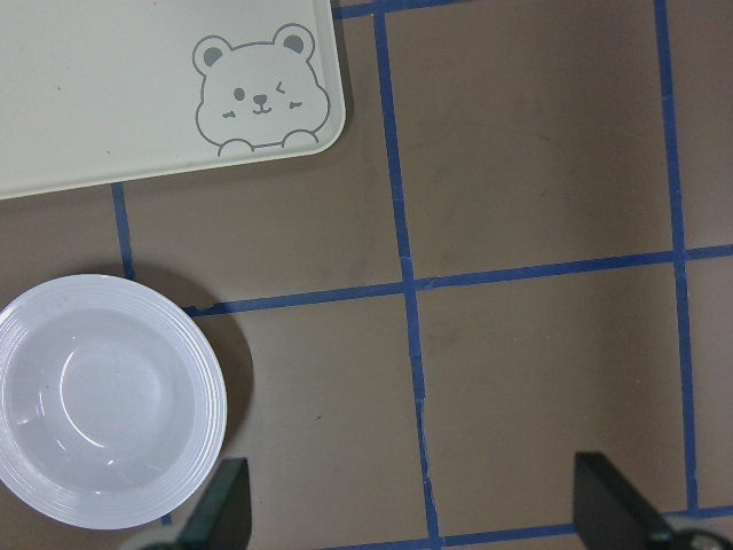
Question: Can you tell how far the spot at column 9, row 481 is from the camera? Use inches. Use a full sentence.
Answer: The spot at column 9, row 481 sits 18.3 inches from the camera.

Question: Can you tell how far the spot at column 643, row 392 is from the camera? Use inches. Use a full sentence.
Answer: The spot at column 643, row 392 sits 18.9 inches from the camera.

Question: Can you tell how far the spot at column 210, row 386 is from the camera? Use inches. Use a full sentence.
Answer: The spot at column 210, row 386 sits 18.1 inches from the camera.

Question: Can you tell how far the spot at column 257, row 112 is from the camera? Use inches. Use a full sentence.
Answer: The spot at column 257, row 112 sits 18.0 inches from the camera.

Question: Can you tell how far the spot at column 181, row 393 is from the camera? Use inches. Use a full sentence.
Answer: The spot at column 181, row 393 sits 18.5 inches from the camera.

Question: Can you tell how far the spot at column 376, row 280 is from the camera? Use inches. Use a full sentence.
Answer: The spot at column 376, row 280 sits 18.6 inches from the camera.

